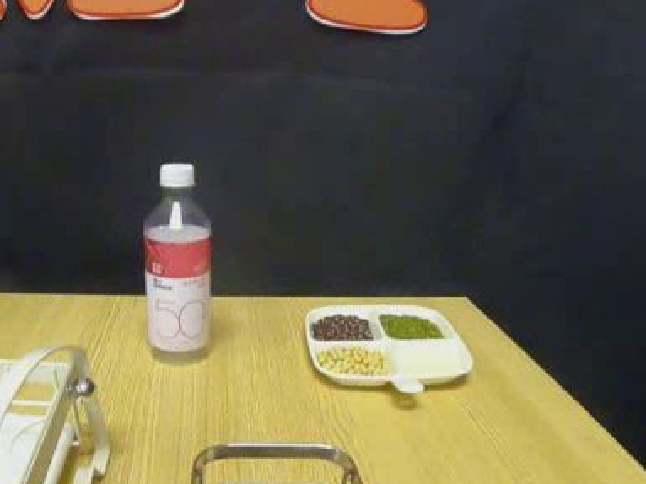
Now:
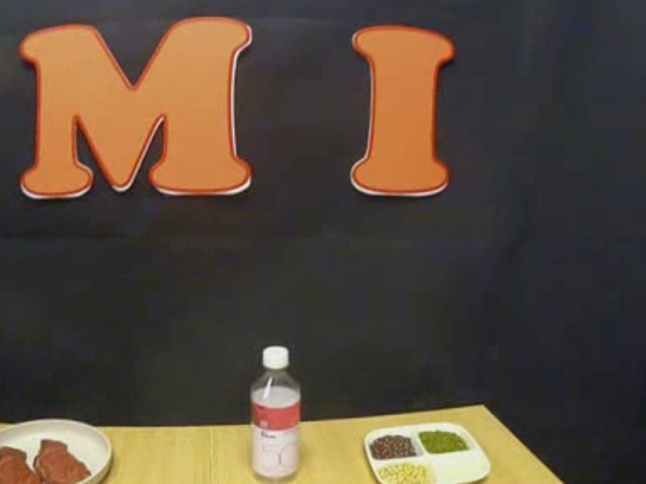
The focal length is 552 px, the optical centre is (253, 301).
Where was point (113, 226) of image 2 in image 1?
[27, 61]
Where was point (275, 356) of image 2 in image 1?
[177, 174]
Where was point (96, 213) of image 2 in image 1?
[10, 47]
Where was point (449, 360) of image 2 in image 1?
[426, 238]
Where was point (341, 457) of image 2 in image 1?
[272, 337]
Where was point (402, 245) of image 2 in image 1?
[367, 90]
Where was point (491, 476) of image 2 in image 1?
[472, 376]
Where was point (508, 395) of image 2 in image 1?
[500, 286]
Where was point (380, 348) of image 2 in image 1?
[337, 216]
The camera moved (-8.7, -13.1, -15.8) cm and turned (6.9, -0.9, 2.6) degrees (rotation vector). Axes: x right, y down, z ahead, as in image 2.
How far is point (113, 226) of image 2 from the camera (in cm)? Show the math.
Match in image 1: (27, 61)
Lens distortion: too large to triangulate
Depth ≈ 79.8 cm
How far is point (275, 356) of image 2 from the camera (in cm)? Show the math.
Match in image 1: (177, 174)
Lens distortion: too large to triangulate
Depth ≈ 61.4 cm
